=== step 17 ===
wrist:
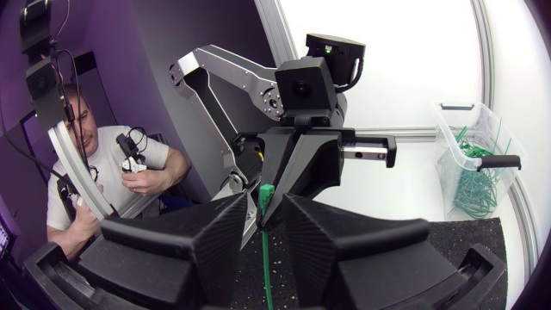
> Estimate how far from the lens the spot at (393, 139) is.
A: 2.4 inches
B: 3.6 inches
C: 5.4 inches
C: 5.4 inches
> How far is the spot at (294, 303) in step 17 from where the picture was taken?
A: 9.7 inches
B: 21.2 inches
A: 9.7 inches
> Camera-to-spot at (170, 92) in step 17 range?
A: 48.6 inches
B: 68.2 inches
A: 48.6 inches
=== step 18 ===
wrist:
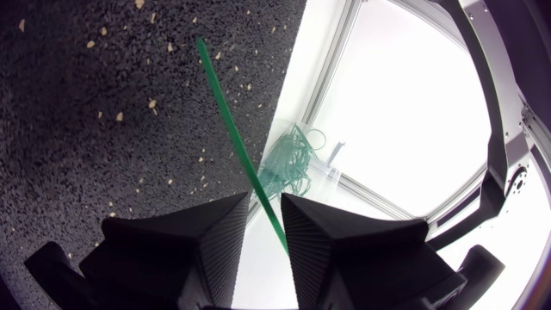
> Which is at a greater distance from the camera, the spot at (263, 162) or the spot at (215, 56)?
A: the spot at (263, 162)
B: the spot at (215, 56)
A: the spot at (263, 162)
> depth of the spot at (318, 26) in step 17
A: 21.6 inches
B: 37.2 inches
A: 21.6 inches
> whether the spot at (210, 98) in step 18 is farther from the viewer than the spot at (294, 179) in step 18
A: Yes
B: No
B: No
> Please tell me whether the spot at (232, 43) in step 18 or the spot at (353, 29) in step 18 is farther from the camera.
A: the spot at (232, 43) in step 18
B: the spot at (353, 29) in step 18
B: the spot at (353, 29) in step 18
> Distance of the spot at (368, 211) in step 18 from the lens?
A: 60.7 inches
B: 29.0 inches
B: 29.0 inches
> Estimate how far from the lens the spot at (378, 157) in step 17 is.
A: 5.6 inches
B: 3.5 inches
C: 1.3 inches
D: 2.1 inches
A: 5.6 inches
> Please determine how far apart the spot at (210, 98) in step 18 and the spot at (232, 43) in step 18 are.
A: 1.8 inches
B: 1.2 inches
A: 1.8 inches
